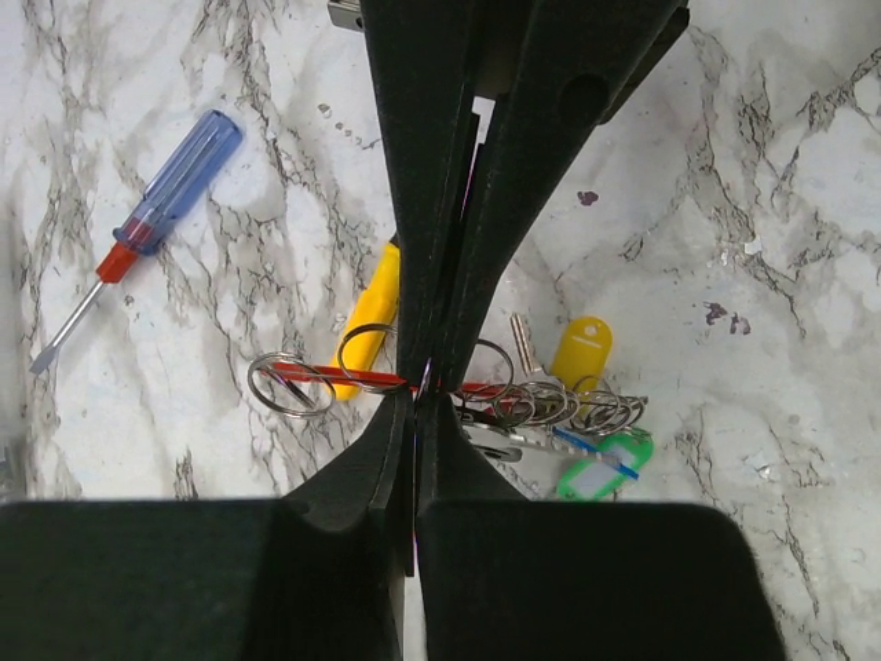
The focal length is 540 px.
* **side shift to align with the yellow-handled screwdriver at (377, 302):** left 27mm
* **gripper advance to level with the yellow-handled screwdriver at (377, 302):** 105mm
